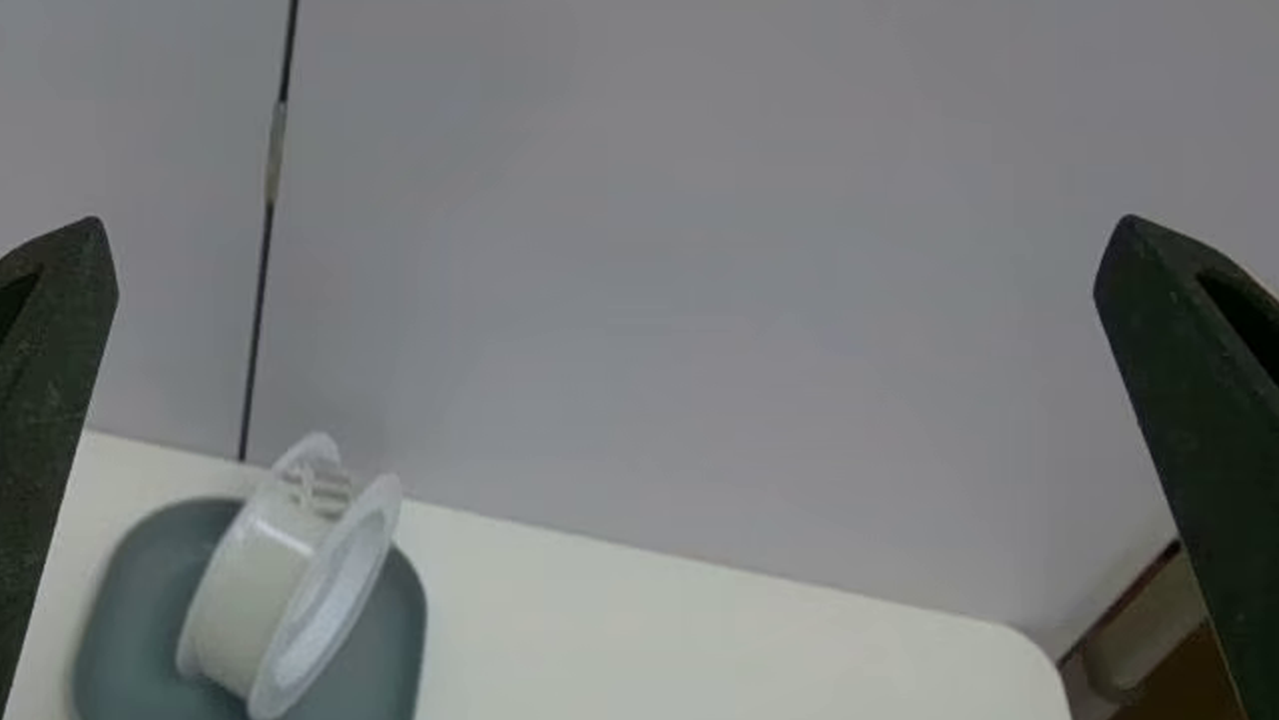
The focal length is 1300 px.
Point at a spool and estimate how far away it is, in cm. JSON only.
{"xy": [284, 579], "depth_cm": 46.1}
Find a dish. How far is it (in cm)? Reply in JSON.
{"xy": [160, 709], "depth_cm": 52.0}
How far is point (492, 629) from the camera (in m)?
0.58
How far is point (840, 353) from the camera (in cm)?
54.2
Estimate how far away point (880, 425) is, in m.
0.57
